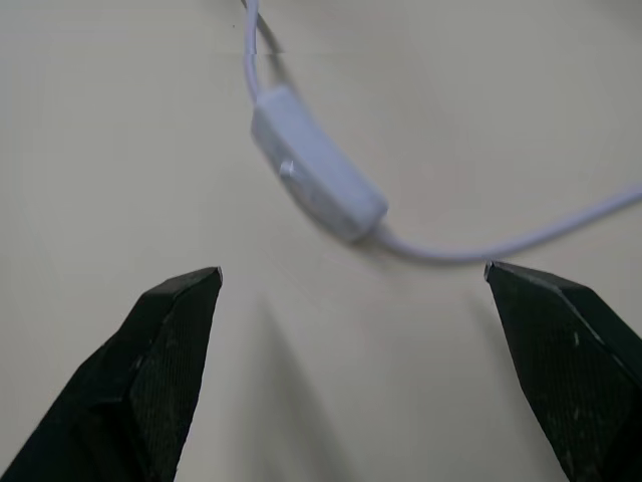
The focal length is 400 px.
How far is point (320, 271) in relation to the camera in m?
0.149

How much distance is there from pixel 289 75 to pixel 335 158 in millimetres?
73

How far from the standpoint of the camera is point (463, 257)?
0.482 ft

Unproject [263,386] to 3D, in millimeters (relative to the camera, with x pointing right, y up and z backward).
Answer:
(-18, -49, -133)

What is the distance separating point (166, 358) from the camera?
68 millimetres

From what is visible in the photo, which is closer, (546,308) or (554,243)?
(546,308)

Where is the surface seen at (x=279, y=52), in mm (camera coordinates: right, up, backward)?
(-18, 92, -194)

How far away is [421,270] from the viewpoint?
5.74 inches

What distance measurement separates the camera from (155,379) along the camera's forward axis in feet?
0.210

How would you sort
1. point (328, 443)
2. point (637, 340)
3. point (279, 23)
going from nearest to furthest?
1. point (637, 340)
2. point (328, 443)
3. point (279, 23)

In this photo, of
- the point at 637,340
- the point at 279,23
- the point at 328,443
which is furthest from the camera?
the point at 279,23

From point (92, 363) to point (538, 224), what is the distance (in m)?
0.154

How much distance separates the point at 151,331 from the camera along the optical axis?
0.065m

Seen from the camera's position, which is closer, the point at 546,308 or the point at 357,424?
the point at 546,308

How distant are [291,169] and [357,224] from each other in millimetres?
32

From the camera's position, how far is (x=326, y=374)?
0.445 feet

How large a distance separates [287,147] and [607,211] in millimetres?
129

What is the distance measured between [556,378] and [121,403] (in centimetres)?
7.4

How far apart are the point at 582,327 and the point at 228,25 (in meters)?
0.204

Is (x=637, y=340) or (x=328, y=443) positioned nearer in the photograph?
(x=637, y=340)

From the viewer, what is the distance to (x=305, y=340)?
0.140 m

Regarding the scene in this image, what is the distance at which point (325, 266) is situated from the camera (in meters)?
0.150

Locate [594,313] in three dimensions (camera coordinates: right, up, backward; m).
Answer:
(0.048, -0.013, -0.067)
